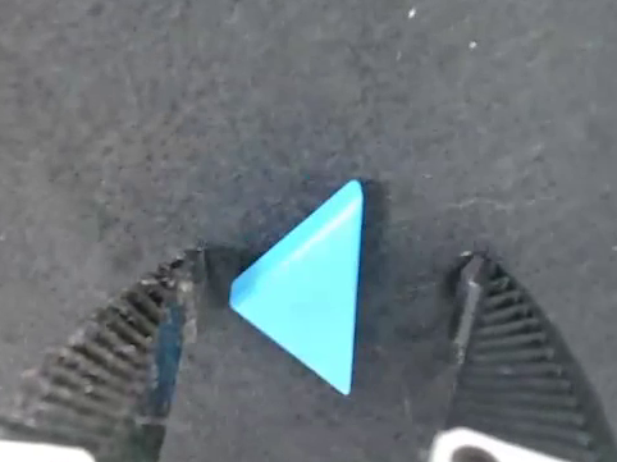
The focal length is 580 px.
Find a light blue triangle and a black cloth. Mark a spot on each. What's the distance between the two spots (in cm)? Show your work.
Light blue triangle: at (307, 287), depth: about 11.7 cm
Black cloth: at (94, 47), depth: about 10.3 cm
Gap in the image plane: about 6.0 cm
Depth gap = 11.7 - 10.3 = 1.4 cm
Distance = sqrt(gap in the image plane^2 + depth gap^2) = sqrt(6.0^2 + 1.4^2) = 6.2 cm
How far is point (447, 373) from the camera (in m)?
0.135
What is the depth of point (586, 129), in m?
0.105
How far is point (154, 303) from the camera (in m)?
0.108
